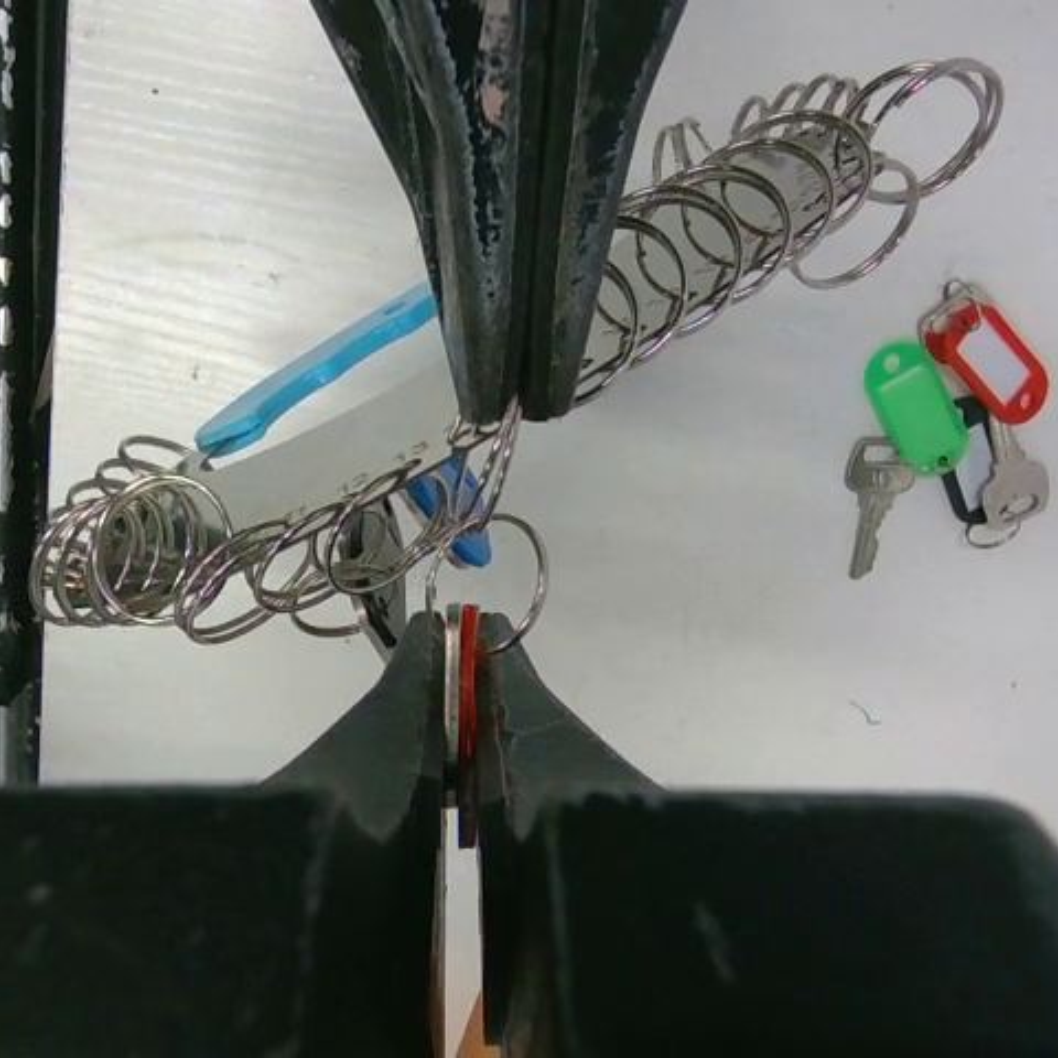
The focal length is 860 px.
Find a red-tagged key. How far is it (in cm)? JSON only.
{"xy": [968, 336], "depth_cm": 27.3}
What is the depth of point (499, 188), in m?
0.081
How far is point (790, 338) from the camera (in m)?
0.277
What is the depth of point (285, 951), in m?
0.031
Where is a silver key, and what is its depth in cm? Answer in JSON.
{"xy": [1017, 486], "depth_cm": 29.6}
